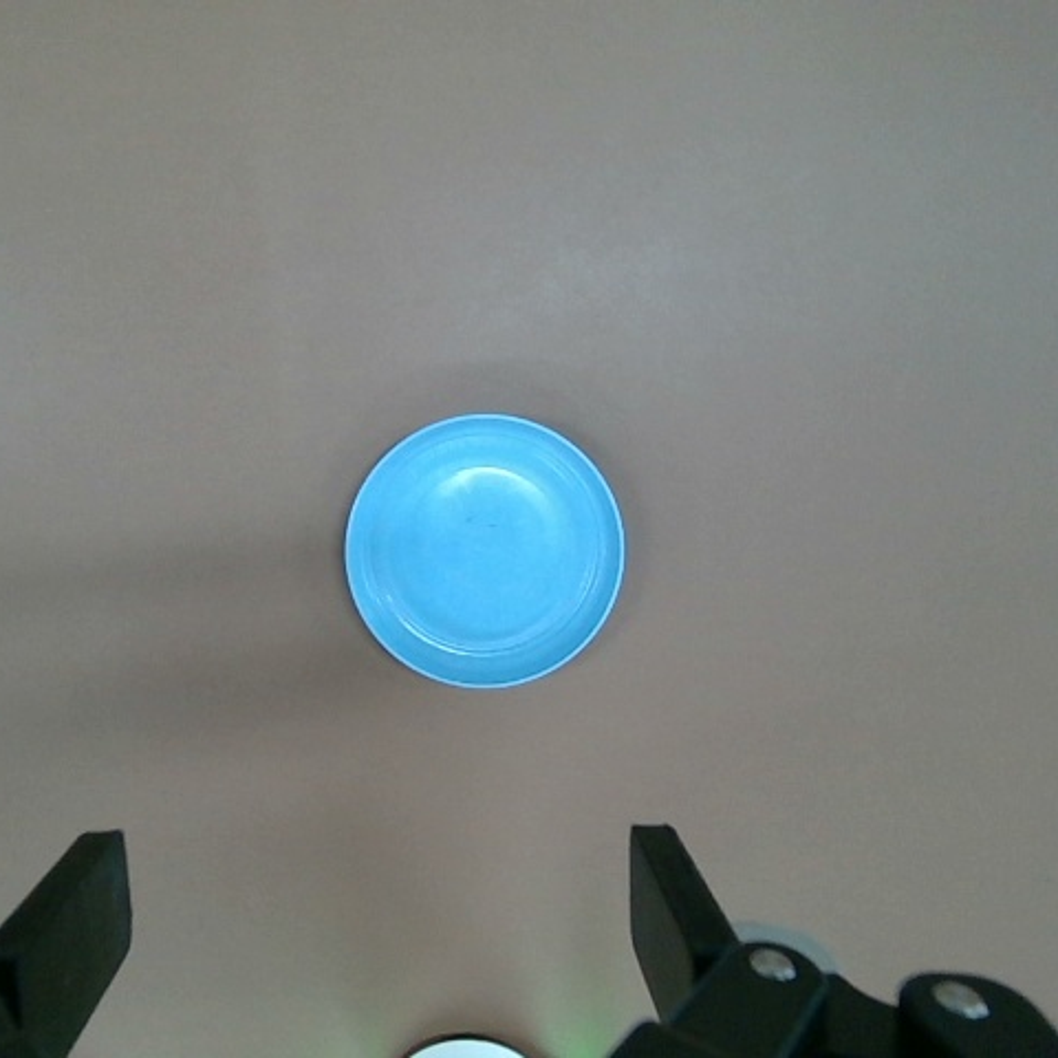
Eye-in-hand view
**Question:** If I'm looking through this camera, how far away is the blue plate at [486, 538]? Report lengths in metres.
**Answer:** 0.620 metres

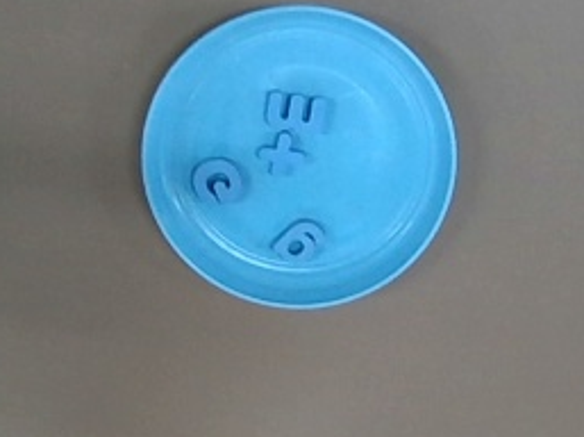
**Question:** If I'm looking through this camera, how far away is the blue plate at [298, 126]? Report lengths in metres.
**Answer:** 0.560 metres

